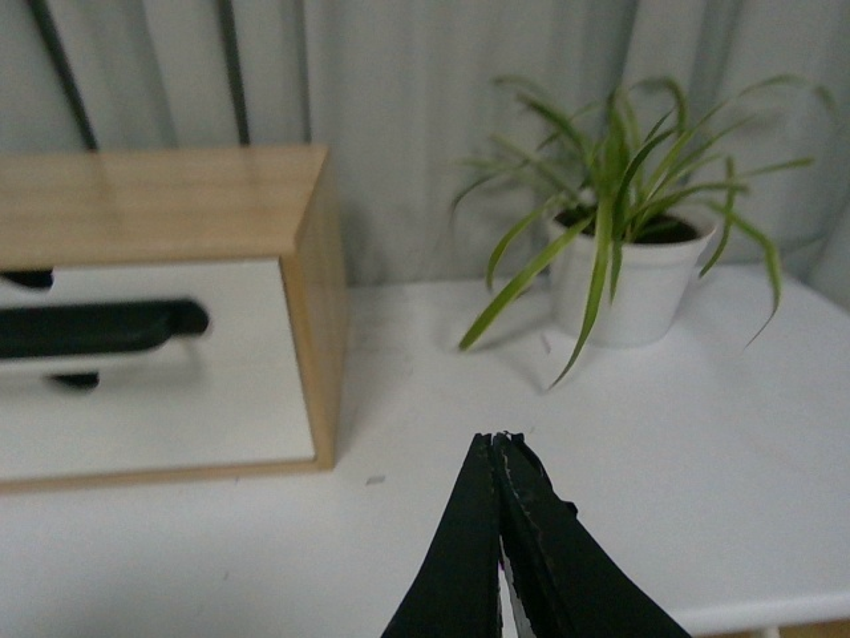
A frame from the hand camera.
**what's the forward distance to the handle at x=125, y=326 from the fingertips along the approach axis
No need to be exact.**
0.20 m

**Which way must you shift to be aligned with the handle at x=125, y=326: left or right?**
left

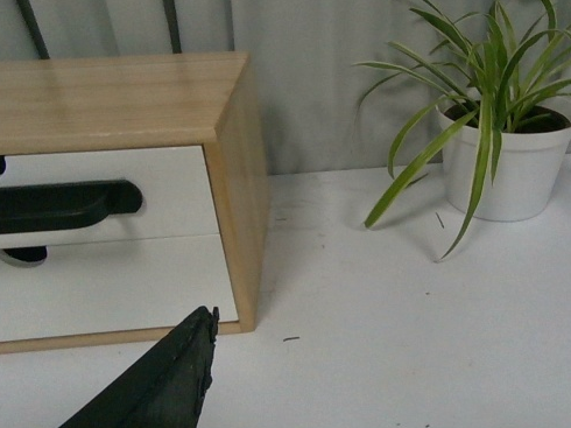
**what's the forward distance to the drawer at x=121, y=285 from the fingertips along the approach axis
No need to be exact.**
0.23 m

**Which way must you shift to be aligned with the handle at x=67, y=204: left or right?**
left

